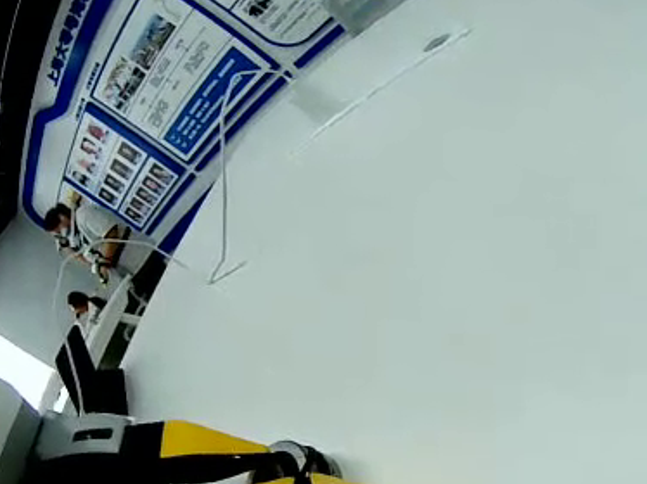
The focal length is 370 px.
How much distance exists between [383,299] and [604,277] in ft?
0.344

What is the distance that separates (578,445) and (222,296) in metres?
0.335

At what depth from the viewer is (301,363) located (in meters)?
0.190

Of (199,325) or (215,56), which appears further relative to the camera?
(215,56)

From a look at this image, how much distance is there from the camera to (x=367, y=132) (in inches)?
13.41

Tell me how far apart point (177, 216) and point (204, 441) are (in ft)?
11.249

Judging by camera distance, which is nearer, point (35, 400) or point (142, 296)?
point (142, 296)

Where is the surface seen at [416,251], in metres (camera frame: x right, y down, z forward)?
(0.046, 0.004, 0.180)

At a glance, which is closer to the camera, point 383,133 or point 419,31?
point 383,133

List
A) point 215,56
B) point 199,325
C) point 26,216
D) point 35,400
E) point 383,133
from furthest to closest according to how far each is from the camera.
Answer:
point 26,216 → point 35,400 → point 215,56 → point 199,325 → point 383,133

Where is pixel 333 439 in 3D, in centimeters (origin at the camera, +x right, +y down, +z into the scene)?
(0.5, 8.3, 13.8)

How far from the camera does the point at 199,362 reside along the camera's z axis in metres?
0.299

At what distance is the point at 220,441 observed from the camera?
0.127m

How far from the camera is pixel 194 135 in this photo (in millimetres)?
2574

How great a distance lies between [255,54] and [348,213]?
7.156 feet

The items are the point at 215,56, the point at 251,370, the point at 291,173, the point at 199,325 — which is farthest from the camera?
the point at 215,56

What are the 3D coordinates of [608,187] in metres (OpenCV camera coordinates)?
(0.113, -0.027, 0.113)

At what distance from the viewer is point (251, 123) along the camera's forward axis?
245.7 centimetres

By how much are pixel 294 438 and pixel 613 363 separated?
5.51 inches

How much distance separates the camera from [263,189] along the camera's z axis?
492mm

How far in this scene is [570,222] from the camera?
0.120 metres

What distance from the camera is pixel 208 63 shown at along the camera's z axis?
2112mm

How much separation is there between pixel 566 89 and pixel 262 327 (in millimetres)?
255
